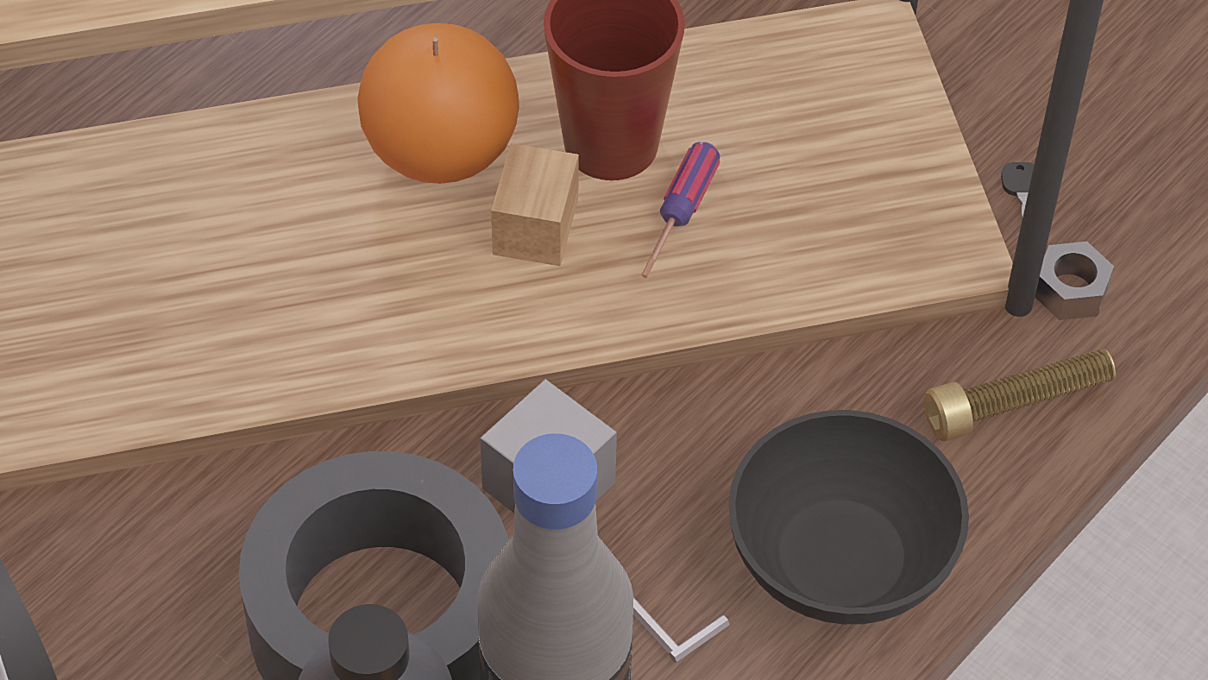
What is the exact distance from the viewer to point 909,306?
131.5 centimetres

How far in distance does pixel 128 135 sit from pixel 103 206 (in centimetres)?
4.4

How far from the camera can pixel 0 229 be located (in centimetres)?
133.4

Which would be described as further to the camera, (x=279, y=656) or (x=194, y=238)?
(x=194, y=238)

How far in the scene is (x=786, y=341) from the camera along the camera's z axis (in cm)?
131.3

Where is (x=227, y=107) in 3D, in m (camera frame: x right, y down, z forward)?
(-0.185, -0.114, 1.380)

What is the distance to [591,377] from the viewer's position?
130.1 cm

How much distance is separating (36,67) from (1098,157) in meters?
0.531

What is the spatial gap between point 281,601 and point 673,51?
1.028 feet

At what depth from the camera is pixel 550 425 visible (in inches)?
48.80

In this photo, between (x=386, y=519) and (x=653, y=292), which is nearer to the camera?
(x=386, y=519)

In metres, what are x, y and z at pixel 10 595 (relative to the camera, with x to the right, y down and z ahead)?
(-0.208, 0.090, 0.987)

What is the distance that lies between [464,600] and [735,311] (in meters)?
0.215

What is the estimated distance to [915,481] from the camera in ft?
4.104

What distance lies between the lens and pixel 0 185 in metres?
1.349

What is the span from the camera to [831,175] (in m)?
1.360
